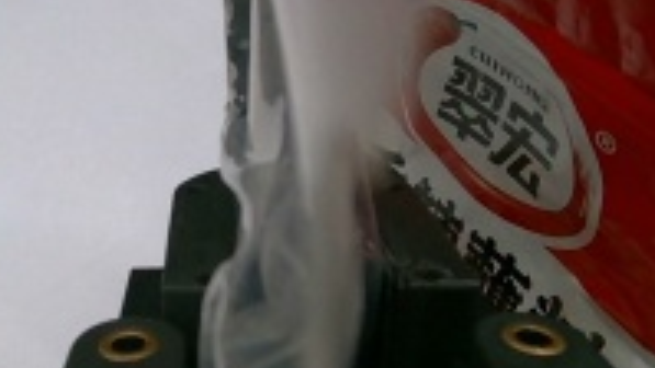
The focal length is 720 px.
**Question:** Using depth, how far is the red printed panel at (584, 133) from the spot at pixel (524, 363)?
**Answer:** 11.2 centimetres.

**Question:** 10 centimetres: is the red printed panel at (584, 133) farther than that from the camera?
**Answer:** Yes.

**Question:** How far away from the viewer does the spot at pixel (179, 123) sit?
**Answer:** 41.8 centimetres.

**Question:** Checking: how far is the spot at pixel (429, 277) from the spot at pixel (93, 80)?
**Answer:** 39.8 centimetres.

**Question:** How far is the spot at pixel (93, 80) from where the picture was taken?
**Answer:** 43.8 centimetres.

**Question:** Order the spot at pixel (429, 277) and the spot at pixel (57, 307) by distance to the camera: which is closest?
**Answer:** The spot at pixel (429, 277).

**Question:** I'd like the distance from the camera to the spot at pixel (27, 47).
**Answer:** 45.4 centimetres.

